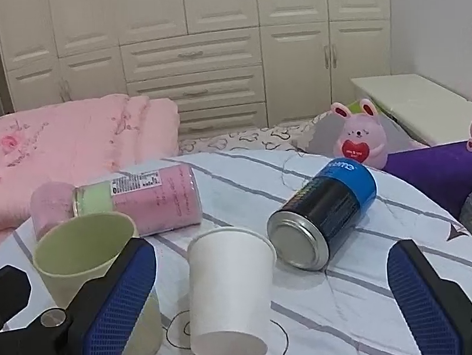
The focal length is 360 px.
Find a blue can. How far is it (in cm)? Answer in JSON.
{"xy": [306, 231], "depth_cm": 29.6}
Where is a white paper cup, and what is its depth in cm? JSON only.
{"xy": [232, 263], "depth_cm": 25.1}
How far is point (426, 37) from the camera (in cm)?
165.6
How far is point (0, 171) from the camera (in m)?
0.863
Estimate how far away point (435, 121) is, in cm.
123.8
